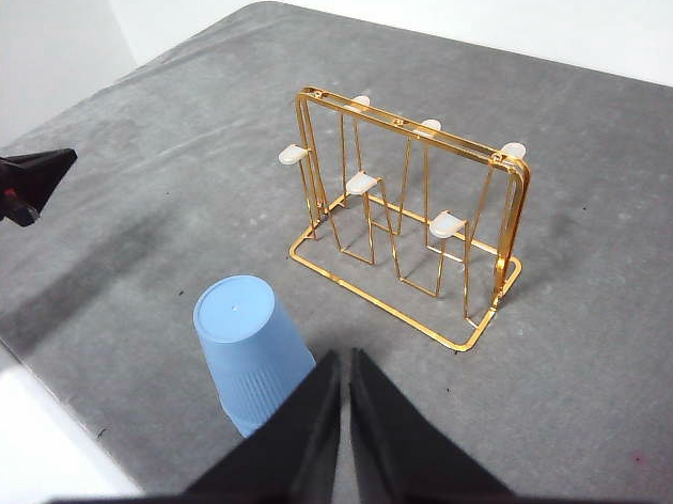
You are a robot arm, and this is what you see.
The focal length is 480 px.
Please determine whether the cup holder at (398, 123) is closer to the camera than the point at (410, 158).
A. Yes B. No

A

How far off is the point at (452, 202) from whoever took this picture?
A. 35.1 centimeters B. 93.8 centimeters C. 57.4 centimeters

C

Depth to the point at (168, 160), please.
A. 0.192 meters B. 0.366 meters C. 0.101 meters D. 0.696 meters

D

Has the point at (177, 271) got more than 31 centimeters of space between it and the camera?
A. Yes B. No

A

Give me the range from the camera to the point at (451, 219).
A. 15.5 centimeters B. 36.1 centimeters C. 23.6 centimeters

B

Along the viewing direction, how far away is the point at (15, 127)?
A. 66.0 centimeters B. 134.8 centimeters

B

